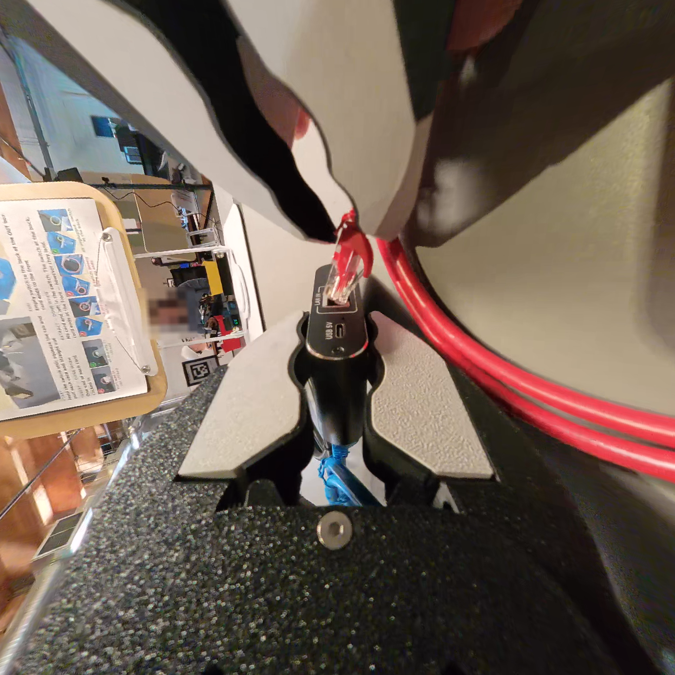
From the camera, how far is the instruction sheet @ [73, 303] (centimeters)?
About 40 cm.
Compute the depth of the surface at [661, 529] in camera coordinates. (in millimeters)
About 67 mm.
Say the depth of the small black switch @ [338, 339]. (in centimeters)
About 10 cm.
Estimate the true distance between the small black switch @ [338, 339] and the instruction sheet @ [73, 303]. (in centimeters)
About 48 cm.
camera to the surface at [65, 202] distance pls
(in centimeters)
About 37 cm.
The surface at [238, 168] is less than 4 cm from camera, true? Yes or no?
No.
